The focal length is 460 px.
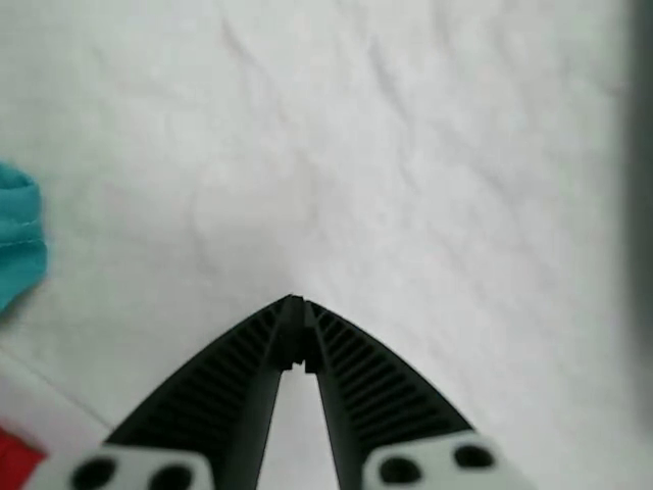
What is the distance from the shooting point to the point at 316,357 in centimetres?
11.2

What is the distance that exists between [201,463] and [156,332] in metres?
0.07

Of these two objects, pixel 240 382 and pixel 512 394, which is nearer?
pixel 240 382

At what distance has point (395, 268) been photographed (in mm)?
127

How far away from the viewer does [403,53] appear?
0.12m

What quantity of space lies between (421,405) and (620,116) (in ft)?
0.29

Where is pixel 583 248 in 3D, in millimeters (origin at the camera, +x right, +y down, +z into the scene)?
(71, 2, 123)

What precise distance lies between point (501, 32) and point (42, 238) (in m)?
0.13

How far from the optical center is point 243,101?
0.392ft

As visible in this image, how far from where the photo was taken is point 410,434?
82 mm

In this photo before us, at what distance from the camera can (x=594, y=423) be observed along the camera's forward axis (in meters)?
0.13

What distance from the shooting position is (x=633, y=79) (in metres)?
0.11

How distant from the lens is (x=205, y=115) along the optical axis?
12.1 centimetres

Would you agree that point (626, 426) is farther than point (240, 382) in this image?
Yes

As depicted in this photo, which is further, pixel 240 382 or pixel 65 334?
pixel 65 334

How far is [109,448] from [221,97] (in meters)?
0.08

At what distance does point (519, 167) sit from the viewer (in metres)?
0.12

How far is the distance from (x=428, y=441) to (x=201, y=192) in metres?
0.08

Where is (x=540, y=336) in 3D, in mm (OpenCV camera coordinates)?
(62, 27, 129)

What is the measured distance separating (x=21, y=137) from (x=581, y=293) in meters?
0.15

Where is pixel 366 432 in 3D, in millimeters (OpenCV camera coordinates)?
(9, 34, 83)
